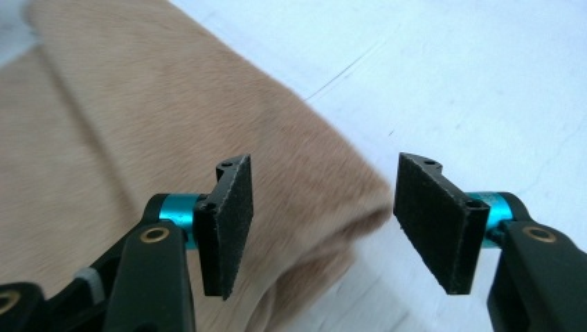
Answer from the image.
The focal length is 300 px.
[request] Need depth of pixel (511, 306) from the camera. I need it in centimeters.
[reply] Approximately 6.3 cm.
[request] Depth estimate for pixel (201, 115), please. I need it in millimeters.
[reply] It's about 199 mm away.
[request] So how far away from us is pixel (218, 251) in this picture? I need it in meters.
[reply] Approximately 0.072 m.
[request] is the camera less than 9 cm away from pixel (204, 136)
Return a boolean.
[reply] False
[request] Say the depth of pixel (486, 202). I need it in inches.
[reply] About 3.0 in from the camera.
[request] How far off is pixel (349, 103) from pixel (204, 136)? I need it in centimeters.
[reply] It comes to 9.9 cm.
